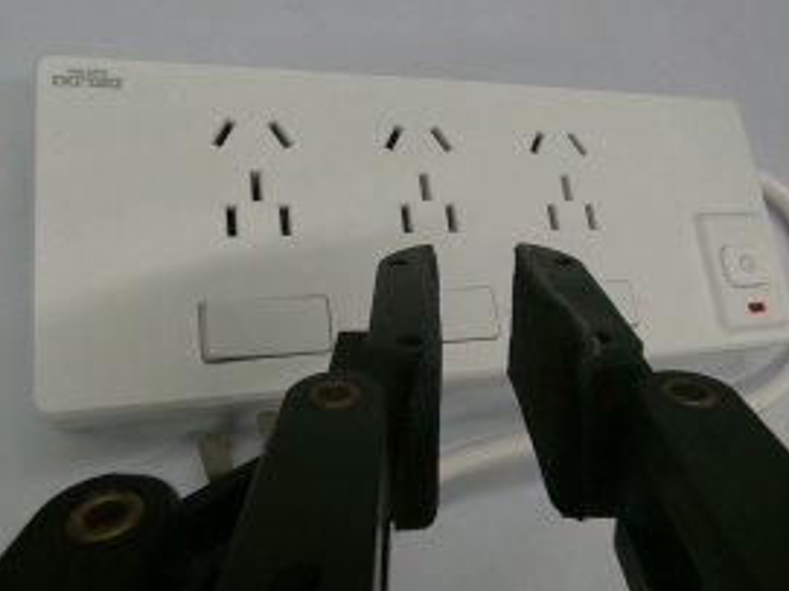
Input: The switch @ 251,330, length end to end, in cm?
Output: 3
